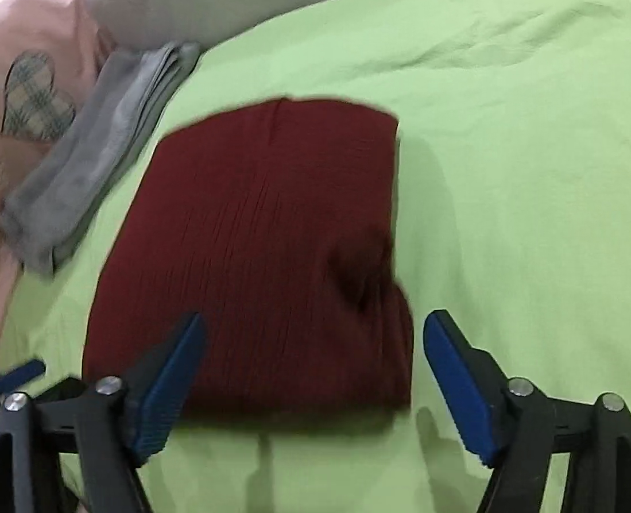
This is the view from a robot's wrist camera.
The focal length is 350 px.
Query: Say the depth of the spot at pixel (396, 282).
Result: 20.8 cm
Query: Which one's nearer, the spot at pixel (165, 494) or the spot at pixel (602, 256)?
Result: the spot at pixel (602, 256)
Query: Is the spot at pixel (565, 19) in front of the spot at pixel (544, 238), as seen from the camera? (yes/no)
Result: no
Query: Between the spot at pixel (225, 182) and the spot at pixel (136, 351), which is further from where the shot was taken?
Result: the spot at pixel (225, 182)
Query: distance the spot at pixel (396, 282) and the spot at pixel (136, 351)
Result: 16.0 cm
